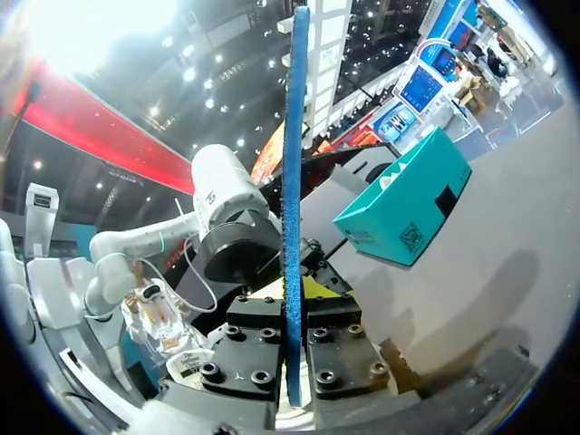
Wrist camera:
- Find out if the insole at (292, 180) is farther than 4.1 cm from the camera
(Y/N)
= Y
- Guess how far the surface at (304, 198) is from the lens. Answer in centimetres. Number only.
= 263.1
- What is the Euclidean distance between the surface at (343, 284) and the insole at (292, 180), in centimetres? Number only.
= 12.7
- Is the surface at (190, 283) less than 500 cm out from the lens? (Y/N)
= Y
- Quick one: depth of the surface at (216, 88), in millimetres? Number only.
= 4434
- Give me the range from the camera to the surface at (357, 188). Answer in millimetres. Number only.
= 822
